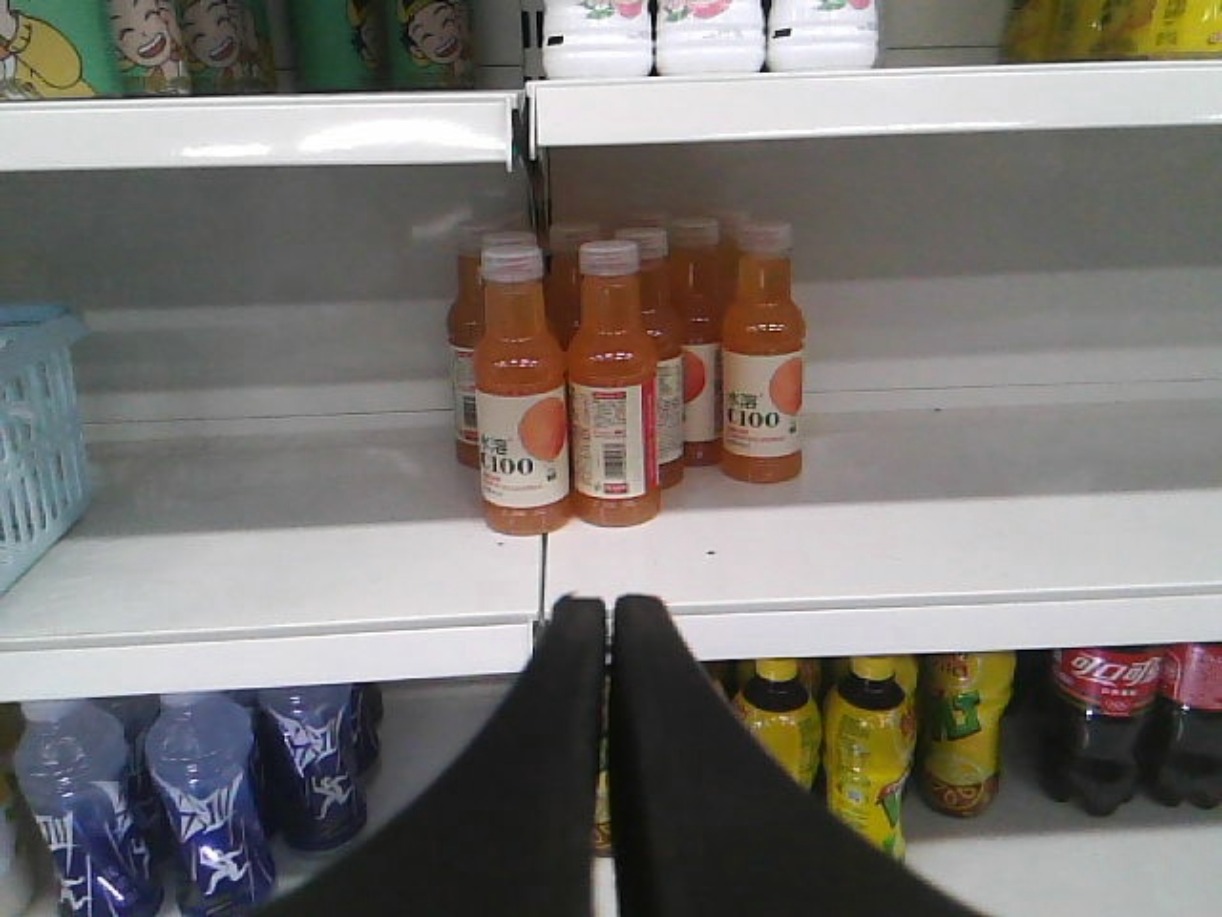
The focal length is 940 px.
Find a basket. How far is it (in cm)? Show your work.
Pixel: (44, 476)
Edge pixels: (44, 306), (44, 551)
Span in the image = 551 - 306 = 245 px
True span ≈ 17.0 cm
Depth = focal length × true span / span in the image = 940 × 17.0 / 245 = 65.2 cm
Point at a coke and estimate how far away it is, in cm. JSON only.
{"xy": [1104, 686], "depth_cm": 75.1}
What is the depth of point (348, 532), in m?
0.676
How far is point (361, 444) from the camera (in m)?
0.842
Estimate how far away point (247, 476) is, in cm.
77.9
